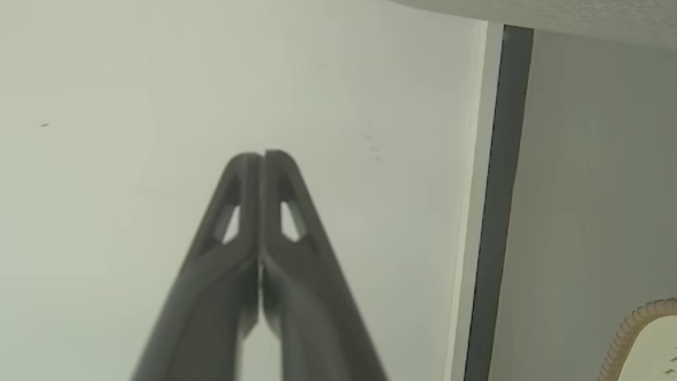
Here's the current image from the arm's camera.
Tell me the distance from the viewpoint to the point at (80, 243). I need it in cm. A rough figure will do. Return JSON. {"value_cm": 66}
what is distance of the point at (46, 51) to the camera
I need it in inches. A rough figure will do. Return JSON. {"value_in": 23}
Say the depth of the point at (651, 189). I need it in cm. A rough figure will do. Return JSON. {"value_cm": 58}
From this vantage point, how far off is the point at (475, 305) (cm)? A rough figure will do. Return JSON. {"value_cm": 84}
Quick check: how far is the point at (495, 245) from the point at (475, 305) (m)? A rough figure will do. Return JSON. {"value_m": 0.10}
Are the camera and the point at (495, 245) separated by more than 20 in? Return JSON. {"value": true}
